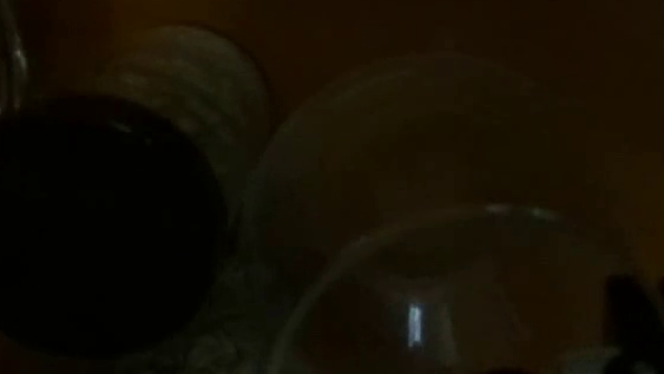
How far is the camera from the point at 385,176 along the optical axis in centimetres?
24.0

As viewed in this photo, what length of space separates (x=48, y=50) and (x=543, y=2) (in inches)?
4.95

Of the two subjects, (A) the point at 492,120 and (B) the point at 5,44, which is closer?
(B) the point at 5,44

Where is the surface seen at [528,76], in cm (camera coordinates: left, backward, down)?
(-5.3, -22.9, -3.0)

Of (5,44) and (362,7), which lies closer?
(5,44)

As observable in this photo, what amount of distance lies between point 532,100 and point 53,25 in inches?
4.84

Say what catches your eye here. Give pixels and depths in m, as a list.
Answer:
- dark-lidded jars [90,231]: 0.158 m

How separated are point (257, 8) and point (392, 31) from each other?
3.4 cm

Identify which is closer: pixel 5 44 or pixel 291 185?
pixel 5 44

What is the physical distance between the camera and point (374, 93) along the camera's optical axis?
0.234 m

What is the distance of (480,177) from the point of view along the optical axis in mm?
240

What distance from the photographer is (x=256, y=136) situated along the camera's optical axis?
216 millimetres

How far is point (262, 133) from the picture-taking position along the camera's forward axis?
224 millimetres

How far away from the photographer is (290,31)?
23.0 cm

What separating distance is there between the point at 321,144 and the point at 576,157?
71 millimetres

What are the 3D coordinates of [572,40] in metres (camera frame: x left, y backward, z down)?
(-0.064, -0.225, -0.039)

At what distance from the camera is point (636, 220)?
0.243 m

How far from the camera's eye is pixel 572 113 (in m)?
0.232
